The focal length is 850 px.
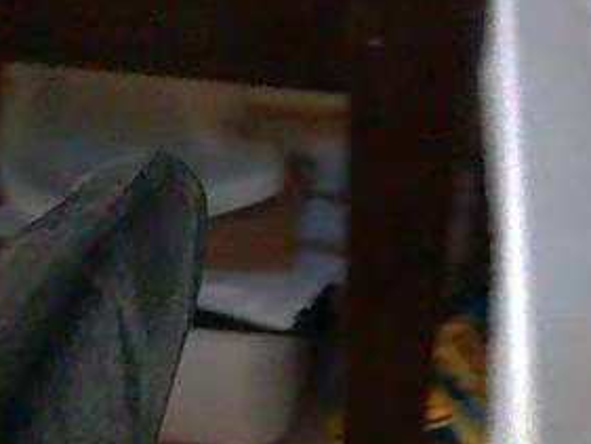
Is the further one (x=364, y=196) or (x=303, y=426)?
(x=303, y=426)

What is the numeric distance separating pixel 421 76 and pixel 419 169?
0.196 feet

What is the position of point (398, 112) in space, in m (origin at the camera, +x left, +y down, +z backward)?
(-0.052, -0.055, -0.426)

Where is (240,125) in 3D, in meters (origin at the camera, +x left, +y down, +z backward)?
(0.060, -0.111, -0.979)

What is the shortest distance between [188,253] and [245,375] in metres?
0.80

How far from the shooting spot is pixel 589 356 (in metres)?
0.19

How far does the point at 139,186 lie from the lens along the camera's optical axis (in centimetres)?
9.0

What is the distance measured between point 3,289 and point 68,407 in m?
0.01

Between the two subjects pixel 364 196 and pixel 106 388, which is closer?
pixel 106 388

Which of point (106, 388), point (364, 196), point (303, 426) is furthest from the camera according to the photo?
point (303, 426)

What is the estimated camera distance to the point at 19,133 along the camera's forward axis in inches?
37.48

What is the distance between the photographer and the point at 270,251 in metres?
0.90

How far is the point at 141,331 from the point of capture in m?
0.09

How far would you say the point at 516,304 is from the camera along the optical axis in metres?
0.21

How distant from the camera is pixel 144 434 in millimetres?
87

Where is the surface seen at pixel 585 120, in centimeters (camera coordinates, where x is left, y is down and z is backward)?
(-9.6, -3.3, -27.2)

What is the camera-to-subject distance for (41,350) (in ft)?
0.23

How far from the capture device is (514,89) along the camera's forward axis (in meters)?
0.29

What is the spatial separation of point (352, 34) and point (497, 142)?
0.14 m

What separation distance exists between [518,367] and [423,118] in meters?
0.25

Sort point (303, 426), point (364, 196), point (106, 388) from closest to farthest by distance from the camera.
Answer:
point (106, 388) → point (364, 196) → point (303, 426)
